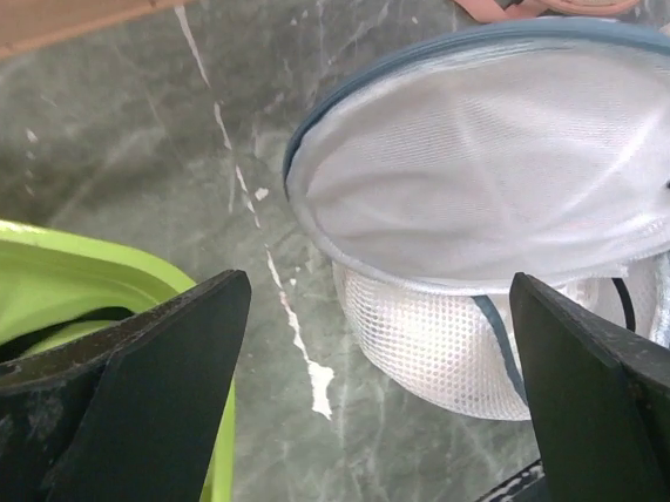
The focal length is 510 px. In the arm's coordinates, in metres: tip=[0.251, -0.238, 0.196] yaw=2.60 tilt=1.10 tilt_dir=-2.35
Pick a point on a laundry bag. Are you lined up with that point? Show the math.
Laundry bag: pixel (488, 156)
Spot straight below the gripper: (264, 293)
Offset right in the image: about 0.025 m
Offset up in the image: about 0.036 m
Image right, in the arm's axes = (cos(yaw), sin(yaw)) = (cos(2.60), sin(2.60)) = (-0.857, 0.516)
Image up, in the arm's axes = (-sin(yaw), cos(yaw)) = (-0.516, -0.857)
Move = offset right * image right + offset up * image up = 0.025 * (-0.857, 0.516) + 0.036 * (-0.516, -0.857) = (-0.040, -0.018) m
New position = tip + move = (0.251, -0.238) + (-0.040, -0.018) = (0.211, -0.256) m
Length of the move = sqrt((-0.040)^2 + (-0.018)^2) = 0.044 m
Lined up (within 0.02 m)? 0.044 >= 0.02, so no
